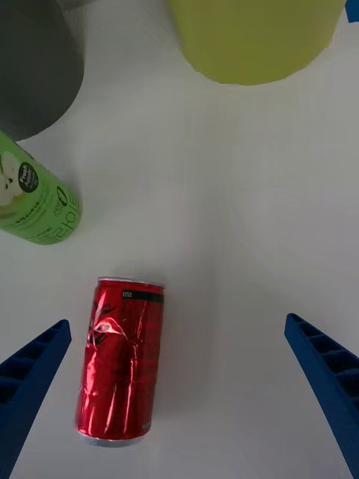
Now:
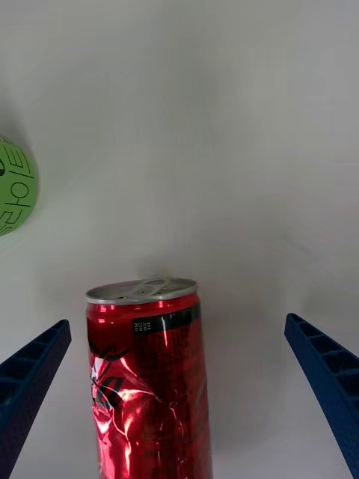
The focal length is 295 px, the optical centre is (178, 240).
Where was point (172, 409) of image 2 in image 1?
[133, 347]
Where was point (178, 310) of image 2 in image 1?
[150, 292]
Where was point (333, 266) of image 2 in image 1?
[251, 293]
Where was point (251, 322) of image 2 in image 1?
[196, 323]
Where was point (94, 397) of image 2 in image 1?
[88, 338]
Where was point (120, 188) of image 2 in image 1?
[131, 227]
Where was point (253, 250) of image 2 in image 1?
[204, 276]
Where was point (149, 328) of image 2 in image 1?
[130, 296]
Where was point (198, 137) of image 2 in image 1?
[183, 205]
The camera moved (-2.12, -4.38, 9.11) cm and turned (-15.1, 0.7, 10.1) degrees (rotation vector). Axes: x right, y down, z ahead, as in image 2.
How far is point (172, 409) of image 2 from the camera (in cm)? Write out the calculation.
Same point in image 1: (133, 347)
Lens distortion: small
Corrected for the turn = (133, 347) rotated by (15.1, -0.7, -10.1) degrees = (144, 271)
Parallax in y = 271 - 409 = -138 px
Pixels from centre = 271 - 240 = 31 px
Depth = (focal length * move down - pixels from centre * move ahead) / parallax = (295 * (-4.38) - 31 * 9.11) / (-138) = (-1292.1 - 282.41) / (-138) = -1574.51 / (-138) = 11.4 cm
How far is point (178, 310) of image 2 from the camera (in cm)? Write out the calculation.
Same point in image 1: (150, 292)
Lens distortion: small
Corrected for the turn = (150, 292) rotated by (15.1, -0.7, -10.1) degrees = (149, 218)
Parallax in y = 218 - 310 = -92 px
Pixels from centre = 218 - 240 = -22 px
Depth = (focal length * move down - pixels from centre * move ahead) / parallax = (295 * (-4.38) - (-22) * 9.11) / (-92) = (-1292.1 - (-200.42)) / (-92) = -1091.68 / (-92) = 11.9 cm
